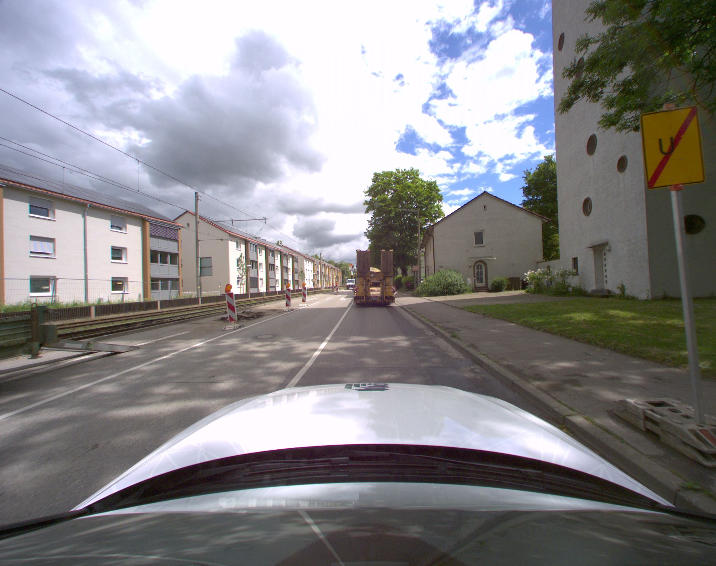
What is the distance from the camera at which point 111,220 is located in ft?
74.0

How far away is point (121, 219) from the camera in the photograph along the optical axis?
23363mm

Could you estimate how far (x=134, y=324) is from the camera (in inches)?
457

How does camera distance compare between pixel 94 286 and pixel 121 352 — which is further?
pixel 94 286

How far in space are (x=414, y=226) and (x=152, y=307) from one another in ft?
96.9

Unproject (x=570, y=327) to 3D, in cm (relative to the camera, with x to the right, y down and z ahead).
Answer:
(502, 110, 650)

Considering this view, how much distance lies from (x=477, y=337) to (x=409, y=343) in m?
1.68

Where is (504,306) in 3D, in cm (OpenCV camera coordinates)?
(621, 110, 1177)

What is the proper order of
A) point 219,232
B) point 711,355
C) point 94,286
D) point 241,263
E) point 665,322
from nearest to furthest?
point 711,355 < point 665,322 < point 94,286 < point 219,232 < point 241,263

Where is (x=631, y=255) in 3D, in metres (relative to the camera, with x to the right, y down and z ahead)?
(11.30, -1.07, 11.26)

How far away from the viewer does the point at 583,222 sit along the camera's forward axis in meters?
15.3

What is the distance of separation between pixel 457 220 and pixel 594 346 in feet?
67.3

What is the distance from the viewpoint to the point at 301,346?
6.60m

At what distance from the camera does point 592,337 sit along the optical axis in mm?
5479

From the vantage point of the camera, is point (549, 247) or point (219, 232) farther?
point (219, 232)

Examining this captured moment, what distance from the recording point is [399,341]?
276 inches

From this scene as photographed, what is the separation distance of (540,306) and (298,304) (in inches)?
571

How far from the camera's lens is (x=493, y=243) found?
23586 millimetres

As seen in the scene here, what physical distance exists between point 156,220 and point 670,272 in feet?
117

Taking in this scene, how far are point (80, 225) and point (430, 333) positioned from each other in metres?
27.0

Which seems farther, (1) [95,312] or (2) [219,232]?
(2) [219,232]

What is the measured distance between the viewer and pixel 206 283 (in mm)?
36054

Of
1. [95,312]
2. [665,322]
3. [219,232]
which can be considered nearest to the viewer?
[665,322]
